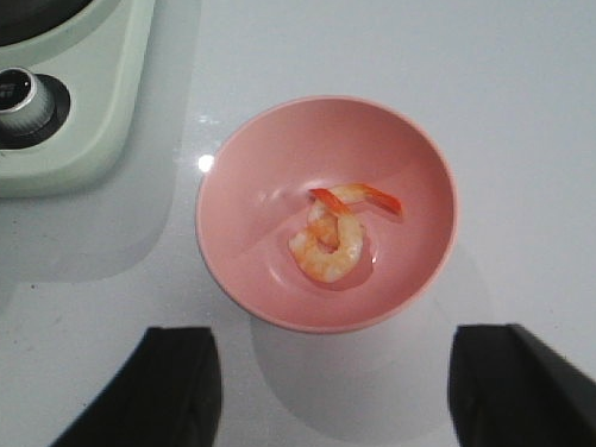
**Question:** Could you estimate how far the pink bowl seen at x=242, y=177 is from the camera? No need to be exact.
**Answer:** 33cm.

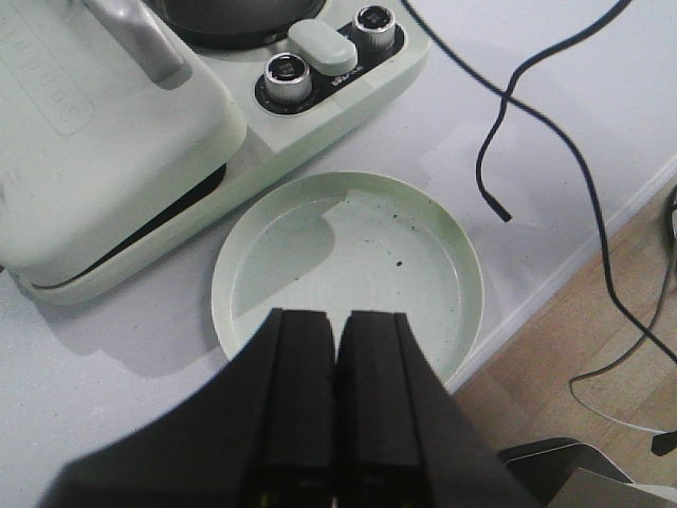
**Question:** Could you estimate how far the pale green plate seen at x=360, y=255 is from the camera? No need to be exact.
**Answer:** 38cm.

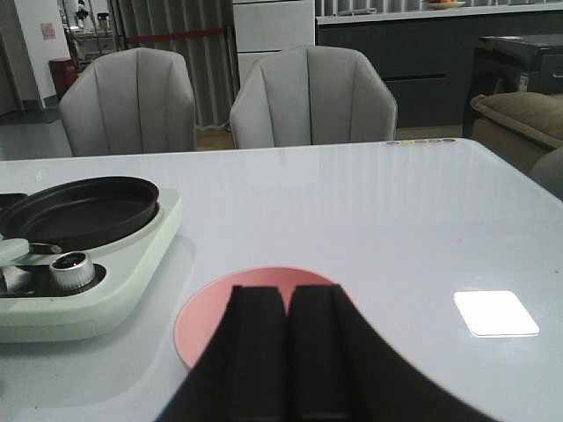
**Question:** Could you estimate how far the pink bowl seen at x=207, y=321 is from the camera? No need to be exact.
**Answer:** 35cm.

